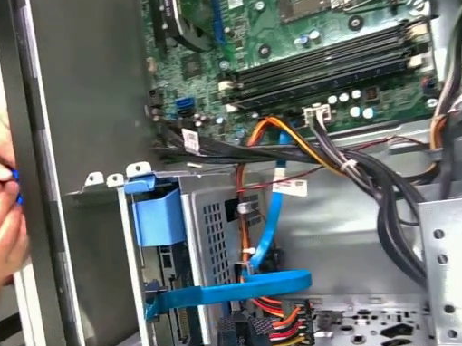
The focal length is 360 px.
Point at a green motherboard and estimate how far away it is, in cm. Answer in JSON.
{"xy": [337, 43], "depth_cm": 28.0}
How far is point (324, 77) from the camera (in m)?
0.28
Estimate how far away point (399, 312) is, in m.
0.28
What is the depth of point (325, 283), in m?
0.32
